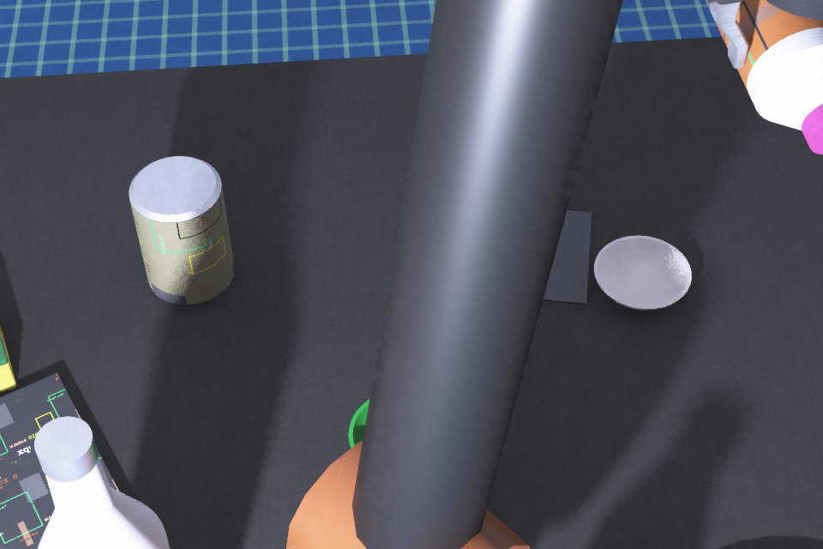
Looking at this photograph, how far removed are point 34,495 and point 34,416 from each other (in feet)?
0.237

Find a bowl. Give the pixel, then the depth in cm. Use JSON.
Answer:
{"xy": [642, 272], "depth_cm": 119.0}

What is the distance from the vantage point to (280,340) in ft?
3.769

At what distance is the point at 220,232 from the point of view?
1133 mm

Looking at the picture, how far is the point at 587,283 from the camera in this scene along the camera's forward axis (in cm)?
118.4

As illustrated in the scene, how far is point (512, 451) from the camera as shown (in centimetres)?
107.7

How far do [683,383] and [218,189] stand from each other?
1.326ft

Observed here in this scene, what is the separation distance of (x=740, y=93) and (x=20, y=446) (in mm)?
743

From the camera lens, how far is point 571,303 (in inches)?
46.15

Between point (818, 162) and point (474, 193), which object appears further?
point (818, 162)

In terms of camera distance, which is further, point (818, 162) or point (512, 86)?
point (818, 162)

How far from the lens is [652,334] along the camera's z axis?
1151 mm

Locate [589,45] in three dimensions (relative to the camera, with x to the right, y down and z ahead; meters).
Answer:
(0.071, -0.092, 0.557)

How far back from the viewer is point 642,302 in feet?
3.833

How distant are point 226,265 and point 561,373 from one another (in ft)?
0.960

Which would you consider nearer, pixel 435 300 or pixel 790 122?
pixel 435 300

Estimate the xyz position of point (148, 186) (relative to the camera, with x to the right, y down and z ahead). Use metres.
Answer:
(-0.210, -0.070, 1.112)

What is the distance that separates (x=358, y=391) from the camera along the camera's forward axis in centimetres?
111.5
